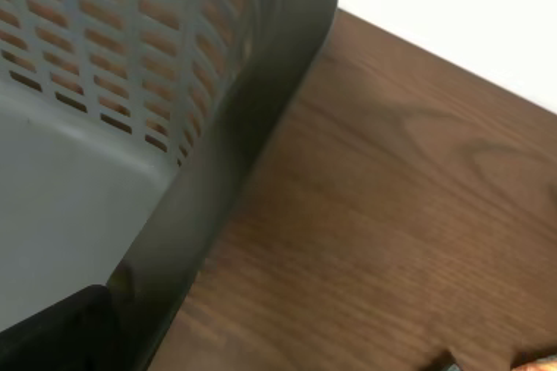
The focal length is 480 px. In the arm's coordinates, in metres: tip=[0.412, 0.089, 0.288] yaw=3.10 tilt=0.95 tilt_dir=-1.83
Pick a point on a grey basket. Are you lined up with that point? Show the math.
Grey basket: pixel (97, 19)
Where the gripper would land if lowered vertically: (217, 365)
Gap right in the picture ≈ -0.097 m
Gap up in the picture ≈ 0.166 m
Picture right, in the arm's axes = (cos(yaw), sin(yaw)) = (cos(3.10), sin(3.10)) = (-0.999, 0.042)
Picture up, in the arm's axes = (-sin(yaw), cos(yaw)) = (-0.042, -0.999)
Move = gap right · picture right + gap up · picture up = -0.097 · (-0.999, 0.042) + 0.166 · (-0.042, -0.999) = (0.090, -0.170) m
New position = tip + move = (0.412, 0.089) + (0.090, -0.170) = (0.502, -0.081) m
Length of the move = √(0.090² + (-0.170)²) = 0.192 m
Lined up (within 0.02 m)? 0.192 ≥ 0.02, so no
